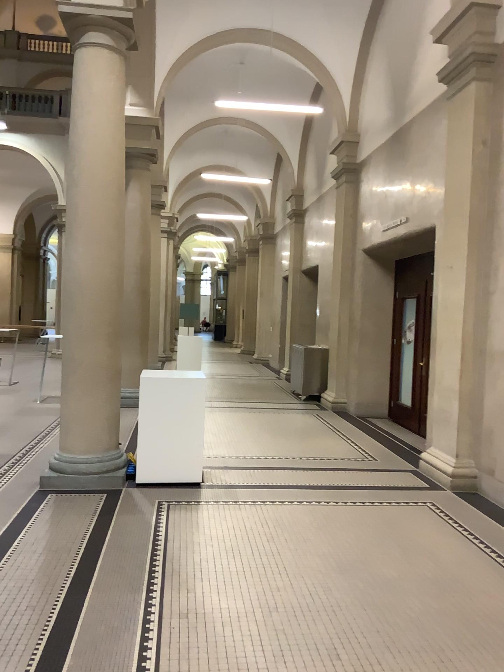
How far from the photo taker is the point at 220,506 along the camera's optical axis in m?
4.53

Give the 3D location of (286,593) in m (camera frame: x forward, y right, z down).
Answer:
(3.20, 0.20, 1.51)

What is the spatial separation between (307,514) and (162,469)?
129 centimetres

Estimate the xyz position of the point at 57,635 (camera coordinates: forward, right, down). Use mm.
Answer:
(2697, -932, 1479)

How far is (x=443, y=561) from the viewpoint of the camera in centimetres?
373

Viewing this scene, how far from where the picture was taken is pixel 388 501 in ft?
16.0

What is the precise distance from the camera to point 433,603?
124 inches

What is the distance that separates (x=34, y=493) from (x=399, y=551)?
9.55 ft

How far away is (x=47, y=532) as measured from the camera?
12.7ft

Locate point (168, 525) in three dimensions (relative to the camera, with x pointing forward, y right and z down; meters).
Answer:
(4.10, -0.61, 1.44)

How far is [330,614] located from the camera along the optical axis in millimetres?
3002

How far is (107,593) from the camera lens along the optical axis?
3.11 metres

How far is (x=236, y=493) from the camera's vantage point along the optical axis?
4.84m

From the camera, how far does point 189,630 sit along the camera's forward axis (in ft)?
9.19
